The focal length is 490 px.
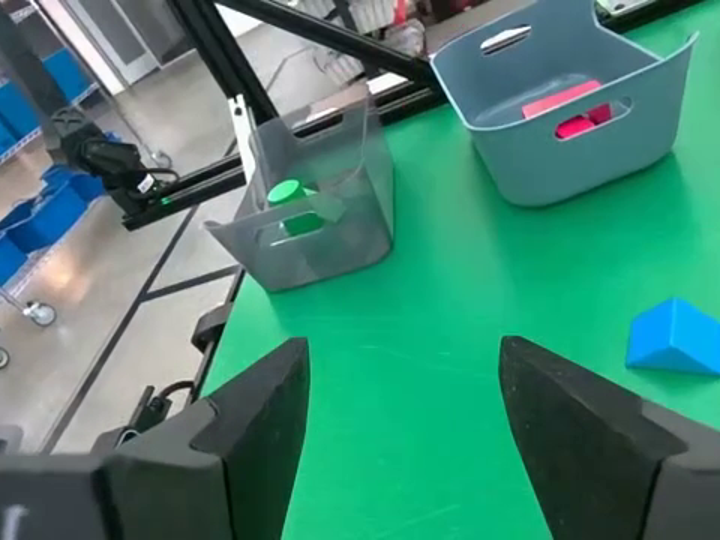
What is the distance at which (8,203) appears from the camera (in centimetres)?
328.9

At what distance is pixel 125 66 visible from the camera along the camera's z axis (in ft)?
15.57

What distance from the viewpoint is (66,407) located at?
2.00 meters

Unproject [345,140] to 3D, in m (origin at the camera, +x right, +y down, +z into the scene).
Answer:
(-0.015, -0.137, 0.513)

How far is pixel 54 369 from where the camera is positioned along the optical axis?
2291mm

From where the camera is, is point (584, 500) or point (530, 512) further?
point (530, 512)

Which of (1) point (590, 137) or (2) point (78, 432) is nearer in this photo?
(1) point (590, 137)

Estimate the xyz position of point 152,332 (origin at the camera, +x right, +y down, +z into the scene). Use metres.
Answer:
(-0.918, 0.275, 2.125)

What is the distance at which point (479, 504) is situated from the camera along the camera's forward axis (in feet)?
0.74

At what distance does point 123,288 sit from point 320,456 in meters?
2.65

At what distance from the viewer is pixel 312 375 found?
13.01 inches

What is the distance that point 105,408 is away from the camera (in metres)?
1.87

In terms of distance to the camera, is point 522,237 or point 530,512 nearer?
point 530,512

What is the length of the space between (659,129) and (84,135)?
2.056 feet

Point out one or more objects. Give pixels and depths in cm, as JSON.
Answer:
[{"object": "grey-blue bin", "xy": [564, 104], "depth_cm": 28.8}]

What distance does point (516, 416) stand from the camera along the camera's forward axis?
0.315 ft

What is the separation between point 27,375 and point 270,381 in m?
2.88

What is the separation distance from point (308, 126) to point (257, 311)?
0.21 meters
